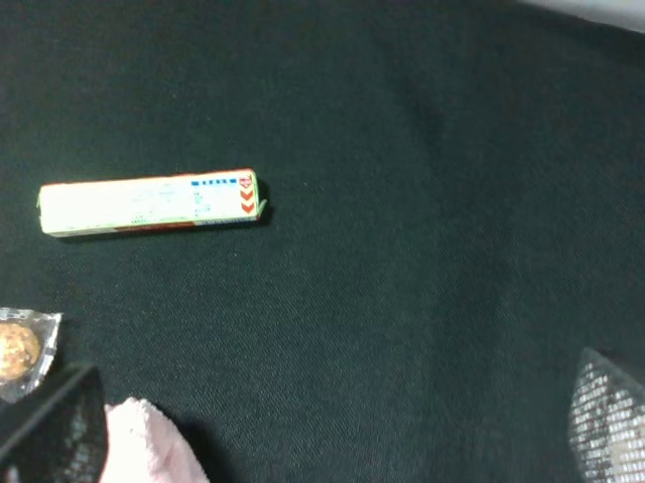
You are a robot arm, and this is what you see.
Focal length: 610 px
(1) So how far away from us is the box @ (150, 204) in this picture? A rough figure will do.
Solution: The camera is 37 centimeters from the box @ (150, 204).
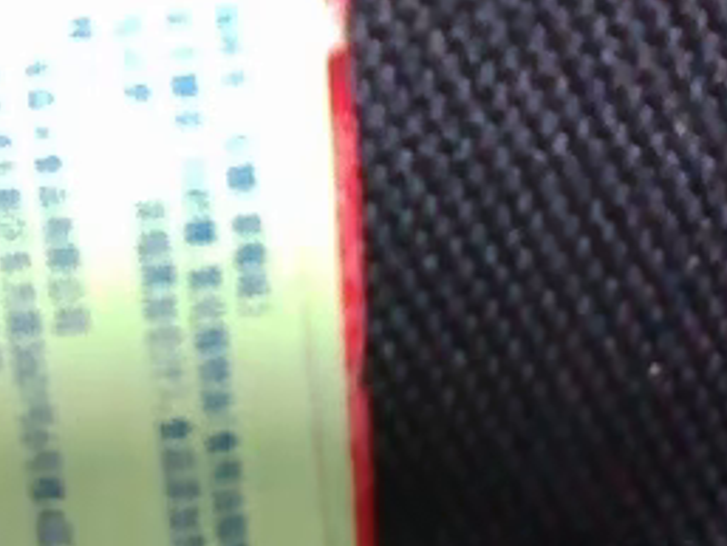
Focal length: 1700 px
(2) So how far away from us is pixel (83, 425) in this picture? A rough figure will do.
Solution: The camera is 10 centimeters from pixel (83, 425).
